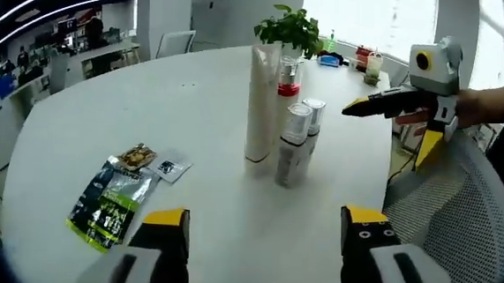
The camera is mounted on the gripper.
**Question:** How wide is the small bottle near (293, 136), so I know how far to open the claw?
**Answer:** 0.028 m

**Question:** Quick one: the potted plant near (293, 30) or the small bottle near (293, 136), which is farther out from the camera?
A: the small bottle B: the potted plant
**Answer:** B: the potted plant

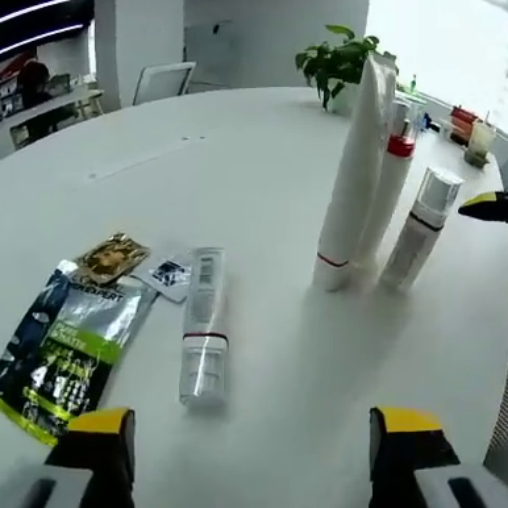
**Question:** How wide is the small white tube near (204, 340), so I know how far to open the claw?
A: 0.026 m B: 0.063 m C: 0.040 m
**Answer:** A: 0.026 m

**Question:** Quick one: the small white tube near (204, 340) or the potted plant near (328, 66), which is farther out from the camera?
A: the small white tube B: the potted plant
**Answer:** B: the potted plant

